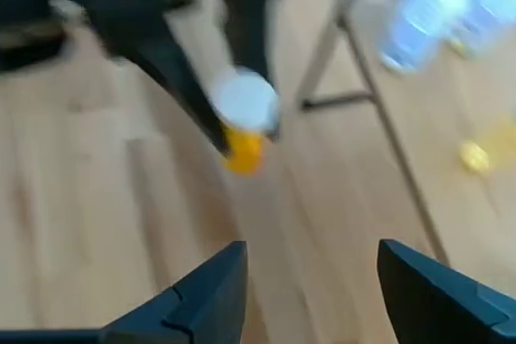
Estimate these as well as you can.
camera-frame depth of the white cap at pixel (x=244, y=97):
15.0 cm
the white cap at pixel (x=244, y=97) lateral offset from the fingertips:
left 2.8 cm
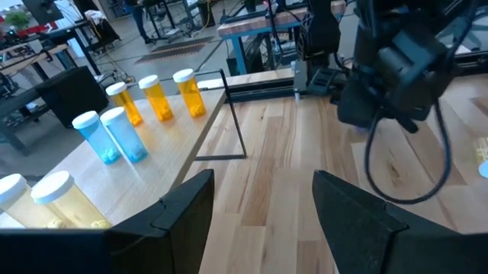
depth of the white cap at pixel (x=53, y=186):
17.7 cm
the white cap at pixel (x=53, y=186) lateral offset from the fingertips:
left 14.9 cm
